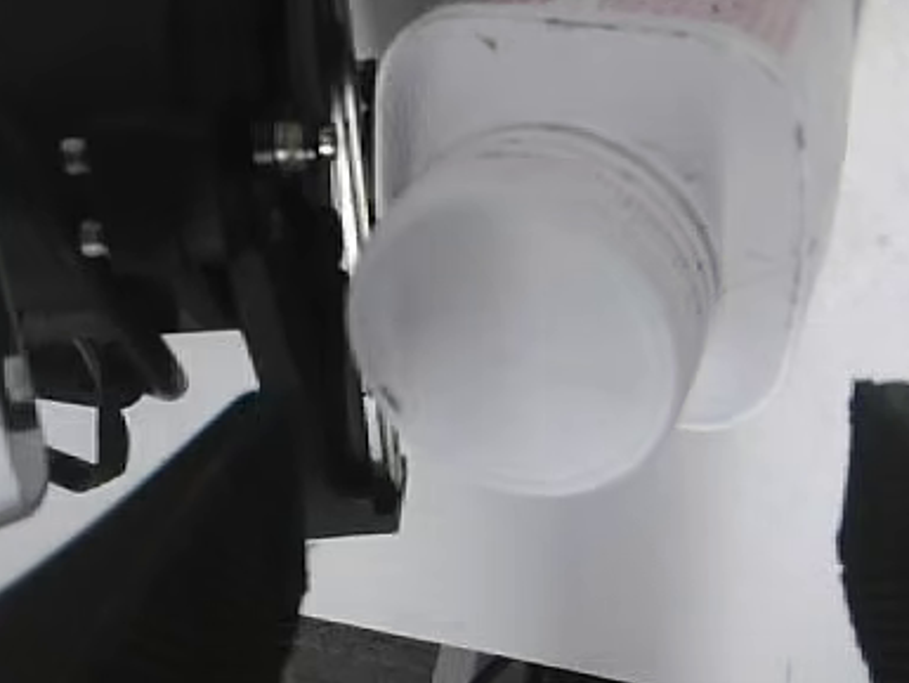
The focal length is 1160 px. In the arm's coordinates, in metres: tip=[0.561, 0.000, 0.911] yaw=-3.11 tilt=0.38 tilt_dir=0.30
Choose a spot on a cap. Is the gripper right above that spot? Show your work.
Cap: at (522, 332)
Going straight down, the gripper lands at: (584, 456)
Offset right in the image: about -0.007 m
Offset up in the image: about 0.014 m
Image right, in the arm's axes = (cos(yaw), sin(yaw)) = (cos(-3.11), sin(-3.11)) = (-1.000, -0.032)
Image up, in the arm's axes = (-sin(yaw), cos(yaw)) = (0.032, -1.000)
Move = offset right * image right + offset up * image up = -0.007 * (-1.000, -0.032) + 0.014 * (0.032, -1.000) = (0.007, -0.014) m
Goal = tip + move = (0.561, 0.000) + (0.007, -0.014) = (0.568, -0.014) m
Length of the move = sqrt(0.007^2 + (-0.014)^2) = 0.016 m
Lined up (within 0.02 m)? 0.016 < 0.02, so yes
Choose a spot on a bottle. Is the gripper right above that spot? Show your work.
Bottle: at (735, 109)
Going straight down, the gripper lands at: (584, 456)
Offset right in the image: about 0.007 m
Offset up in the image: about 0.029 m
Image right, in the arm's axes = (cos(yaw), sin(yaw)) = (cos(-3.11), sin(-3.11)) = (-1.000, -0.032)
Image up, in the arm's axes = (-sin(yaw), cos(yaw)) = (0.032, -1.000)
Move = offset right * image right + offset up * image up = 0.007 * (-1.000, -0.032) + 0.029 * (0.032, -1.000) = (-0.006, -0.029) m
Goal = tip + move = (0.561, 0.000) + (-0.006, -0.029) = (0.555, -0.029) m
Length of the move = sqrt((-0.006)^2 + (-0.029)^2) = 0.030 m
Lined up (within 0.02 m)? 0.030 >= 0.02, so no
